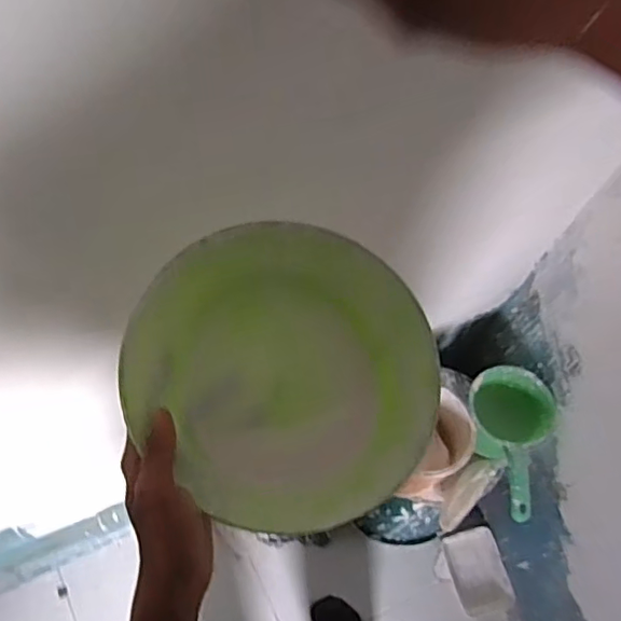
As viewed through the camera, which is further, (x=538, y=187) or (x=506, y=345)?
(x=506, y=345)

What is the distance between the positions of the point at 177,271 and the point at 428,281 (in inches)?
28.90

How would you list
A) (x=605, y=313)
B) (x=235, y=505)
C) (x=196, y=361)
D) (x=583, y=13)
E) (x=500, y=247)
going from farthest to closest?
(x=500, y=247) → (x=605, y=313) → (x=196, y=361) → (x=235, y=505) → (x=583, y=13)

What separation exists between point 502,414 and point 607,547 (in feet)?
0.89

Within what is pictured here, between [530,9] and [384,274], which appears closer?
[530,9]

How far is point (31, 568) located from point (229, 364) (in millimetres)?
1153

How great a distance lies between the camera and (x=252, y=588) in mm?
1322

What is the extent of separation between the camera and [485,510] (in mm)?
1373

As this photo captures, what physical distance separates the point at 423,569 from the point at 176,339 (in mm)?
1152

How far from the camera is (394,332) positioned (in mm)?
453

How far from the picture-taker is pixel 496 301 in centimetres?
115.8

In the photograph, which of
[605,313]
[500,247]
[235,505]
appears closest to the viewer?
[235,505]

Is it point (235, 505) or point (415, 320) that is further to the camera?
point (415, 320)

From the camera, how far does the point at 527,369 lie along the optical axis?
3.693 ft

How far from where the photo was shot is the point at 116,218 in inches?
23.54

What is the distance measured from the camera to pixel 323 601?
131.3cm

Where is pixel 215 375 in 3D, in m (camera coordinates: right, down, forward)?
(-0.070, 0.048, 0.438)

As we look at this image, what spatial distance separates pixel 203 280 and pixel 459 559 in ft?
3.98

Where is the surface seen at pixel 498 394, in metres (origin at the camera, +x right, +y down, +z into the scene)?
(0.337, 0.156, 1.129)

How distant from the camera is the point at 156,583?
365 millimetres

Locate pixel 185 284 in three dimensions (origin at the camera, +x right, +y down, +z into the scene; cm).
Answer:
(-9.0, -1.7, 43.8)

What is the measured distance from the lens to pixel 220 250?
44.9 centimetres

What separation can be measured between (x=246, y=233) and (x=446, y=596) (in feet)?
3.90
